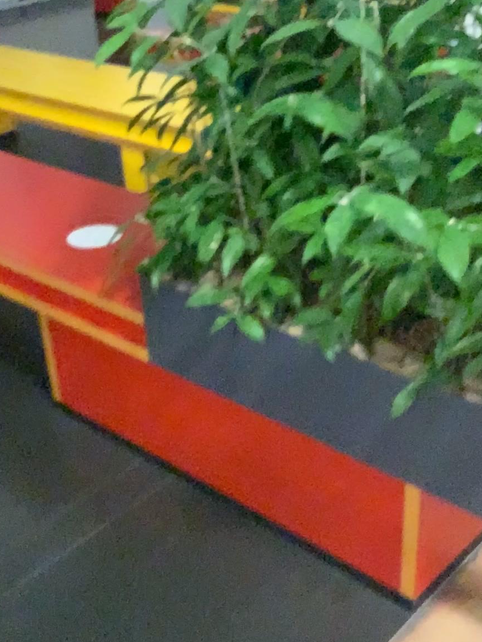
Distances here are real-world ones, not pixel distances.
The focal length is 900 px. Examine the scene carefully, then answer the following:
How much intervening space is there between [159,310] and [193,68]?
49cm

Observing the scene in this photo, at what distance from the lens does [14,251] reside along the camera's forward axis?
89.5 inches

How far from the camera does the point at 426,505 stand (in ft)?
5.37

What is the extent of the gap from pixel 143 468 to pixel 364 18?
3.96 feet

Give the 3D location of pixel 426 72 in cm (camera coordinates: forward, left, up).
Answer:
(122, -25, 33)

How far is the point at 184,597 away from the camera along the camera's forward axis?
1791 mm

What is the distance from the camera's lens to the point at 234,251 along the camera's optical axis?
5.36ft

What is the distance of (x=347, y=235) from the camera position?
3.92 ft

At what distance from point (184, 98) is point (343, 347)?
598 mm

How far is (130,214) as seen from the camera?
2325mm

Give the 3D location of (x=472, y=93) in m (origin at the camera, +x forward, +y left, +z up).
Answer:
(1.27, -0.32, 0.32)

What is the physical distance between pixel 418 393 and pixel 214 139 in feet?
1.92

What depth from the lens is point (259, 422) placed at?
1.80 meters

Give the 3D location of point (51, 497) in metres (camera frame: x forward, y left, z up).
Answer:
(2.09, 0.44, -0.41)

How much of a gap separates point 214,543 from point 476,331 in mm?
842

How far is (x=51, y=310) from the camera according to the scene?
216 cm

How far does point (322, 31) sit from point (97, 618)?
1.17 metres

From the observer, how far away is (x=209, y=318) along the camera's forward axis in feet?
5.75
